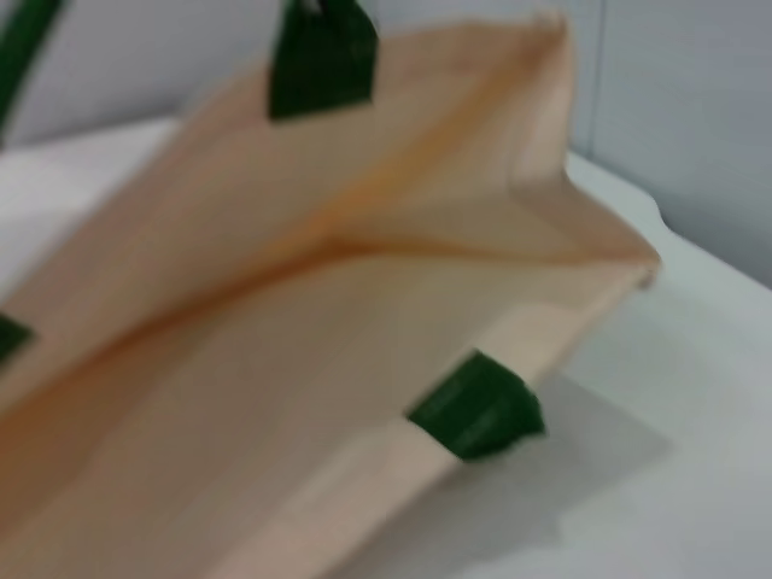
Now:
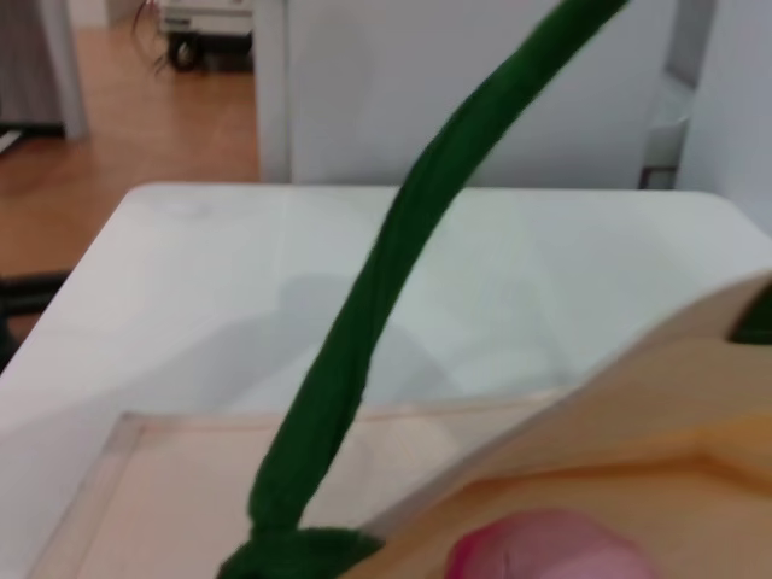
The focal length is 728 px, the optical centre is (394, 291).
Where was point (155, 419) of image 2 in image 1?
out of view
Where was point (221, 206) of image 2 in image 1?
out of view
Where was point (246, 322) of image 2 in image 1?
out of view
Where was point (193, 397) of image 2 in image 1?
out of view
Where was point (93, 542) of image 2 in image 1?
out of view
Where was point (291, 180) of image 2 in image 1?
out of view
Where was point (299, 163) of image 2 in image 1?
out of view
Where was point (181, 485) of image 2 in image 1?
out of view
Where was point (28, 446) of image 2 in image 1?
out of view
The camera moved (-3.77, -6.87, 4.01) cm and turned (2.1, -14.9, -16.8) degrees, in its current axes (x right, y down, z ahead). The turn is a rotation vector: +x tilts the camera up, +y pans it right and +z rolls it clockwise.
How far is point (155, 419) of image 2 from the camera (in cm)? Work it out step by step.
Same point in image 1: out of view, so can't triangulate
Depth by eye ≈ 40.3 cm
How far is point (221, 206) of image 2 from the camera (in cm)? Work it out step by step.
Same point in image 1: out of view, so can't triangulate
Depth by eye ≈ 64.7 cm
